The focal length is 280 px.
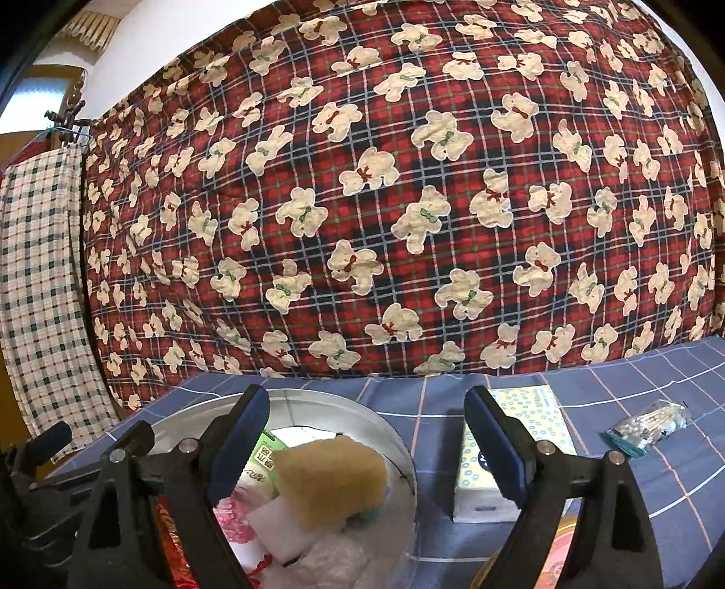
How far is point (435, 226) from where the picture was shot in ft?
1.060

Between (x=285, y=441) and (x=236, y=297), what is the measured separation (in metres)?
0.245

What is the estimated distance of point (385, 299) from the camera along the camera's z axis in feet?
1.201

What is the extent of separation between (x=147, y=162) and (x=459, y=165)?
595 millimetres

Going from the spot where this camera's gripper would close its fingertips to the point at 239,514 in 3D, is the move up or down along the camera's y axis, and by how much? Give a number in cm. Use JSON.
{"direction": "down", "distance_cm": 11.3}

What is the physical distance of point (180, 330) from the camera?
1.673 ft

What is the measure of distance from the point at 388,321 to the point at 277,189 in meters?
0.240

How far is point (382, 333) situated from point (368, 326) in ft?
0.073

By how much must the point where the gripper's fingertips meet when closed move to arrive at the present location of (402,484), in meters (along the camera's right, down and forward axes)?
(0.028, 0.099, 0.059)

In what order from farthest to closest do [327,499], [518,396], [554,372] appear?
[554,372] > [518,396] > [327,499]

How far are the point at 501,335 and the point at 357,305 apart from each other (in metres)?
0.206

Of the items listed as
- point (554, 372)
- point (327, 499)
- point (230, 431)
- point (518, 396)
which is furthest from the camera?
point (554, 372)

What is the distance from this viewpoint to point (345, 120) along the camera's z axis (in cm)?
30.6

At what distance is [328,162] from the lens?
323mm

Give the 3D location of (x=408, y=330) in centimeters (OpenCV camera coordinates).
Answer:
(5.8, 2.4, 37.4)

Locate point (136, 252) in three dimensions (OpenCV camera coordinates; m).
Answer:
(-0.510, -0.134, 0.453)

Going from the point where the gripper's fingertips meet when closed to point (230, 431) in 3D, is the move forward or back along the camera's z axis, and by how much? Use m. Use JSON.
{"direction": "back", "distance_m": 0.050}

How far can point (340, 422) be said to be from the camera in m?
0.261

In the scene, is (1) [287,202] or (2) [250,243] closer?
(1) [287,202]

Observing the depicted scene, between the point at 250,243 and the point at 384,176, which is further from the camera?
the point at 250,243

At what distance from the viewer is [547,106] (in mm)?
237

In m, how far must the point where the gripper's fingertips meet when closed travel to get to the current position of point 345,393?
0.268

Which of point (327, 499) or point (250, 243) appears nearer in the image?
point (327, 499)

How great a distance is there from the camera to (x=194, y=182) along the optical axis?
370mm

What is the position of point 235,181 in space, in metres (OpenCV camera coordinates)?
(-0.196, -0.199, 0.355)

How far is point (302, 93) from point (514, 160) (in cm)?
32.0

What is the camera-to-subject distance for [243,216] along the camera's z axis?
368 millimetres
